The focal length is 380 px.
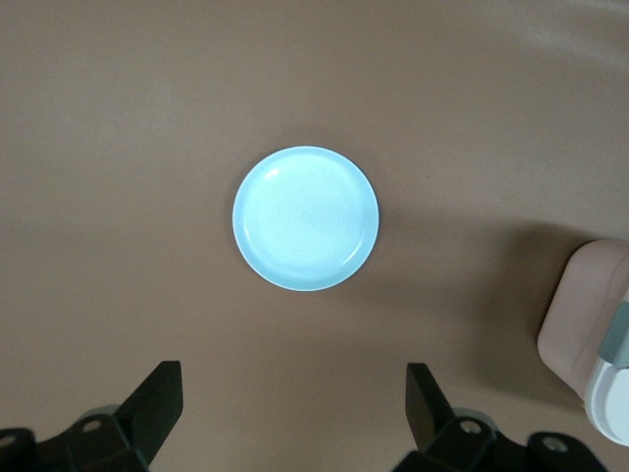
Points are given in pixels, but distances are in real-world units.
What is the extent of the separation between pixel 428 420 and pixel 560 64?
1.781 feet

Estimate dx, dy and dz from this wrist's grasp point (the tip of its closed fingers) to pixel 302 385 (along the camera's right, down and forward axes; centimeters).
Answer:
(-1.2, 14.6, 37.9)

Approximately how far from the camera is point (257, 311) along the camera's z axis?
0.52 meters

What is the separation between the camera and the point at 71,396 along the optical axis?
1.734 feet

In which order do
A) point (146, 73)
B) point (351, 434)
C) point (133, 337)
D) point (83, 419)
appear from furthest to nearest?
1. point (351, 434)
2. point (133, 337)
3. point (146, 73)
4. point (83, 419)

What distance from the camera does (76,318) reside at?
20.08 inches

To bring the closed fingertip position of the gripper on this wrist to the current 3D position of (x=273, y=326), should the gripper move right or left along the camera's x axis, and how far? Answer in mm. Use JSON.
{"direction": "left", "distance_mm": 50}

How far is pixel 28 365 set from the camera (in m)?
0.52

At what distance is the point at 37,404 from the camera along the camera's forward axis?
1.732 feet

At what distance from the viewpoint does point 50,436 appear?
1.761 ft

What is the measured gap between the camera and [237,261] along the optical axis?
0.51 meters

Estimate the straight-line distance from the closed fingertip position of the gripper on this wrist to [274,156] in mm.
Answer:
353

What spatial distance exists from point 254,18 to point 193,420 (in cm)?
54.5

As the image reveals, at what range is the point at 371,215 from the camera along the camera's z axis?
49.4 centimetres

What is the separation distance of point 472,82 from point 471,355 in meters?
0.38

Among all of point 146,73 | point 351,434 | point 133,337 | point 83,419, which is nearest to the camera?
point 83,419

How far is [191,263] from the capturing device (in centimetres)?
50.6

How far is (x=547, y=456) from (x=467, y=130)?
18.53 inches

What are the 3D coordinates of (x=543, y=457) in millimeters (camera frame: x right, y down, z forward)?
(55, 53, 91)

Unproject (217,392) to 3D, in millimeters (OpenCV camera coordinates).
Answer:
(-142, 217, 539)

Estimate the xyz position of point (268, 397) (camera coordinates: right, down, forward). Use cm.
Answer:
(-7.0, 22.6, 54.4)

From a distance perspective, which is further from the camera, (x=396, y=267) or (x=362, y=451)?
(x=362, y=451)

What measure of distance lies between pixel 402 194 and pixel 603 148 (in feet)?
0.92

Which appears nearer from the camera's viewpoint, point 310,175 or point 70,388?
point 310,175

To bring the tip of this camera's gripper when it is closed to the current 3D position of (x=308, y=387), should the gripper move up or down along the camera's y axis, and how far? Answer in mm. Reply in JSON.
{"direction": "down", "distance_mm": 149}

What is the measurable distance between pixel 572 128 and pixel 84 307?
69.6 cm

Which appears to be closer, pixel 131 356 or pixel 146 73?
pixel 146 73
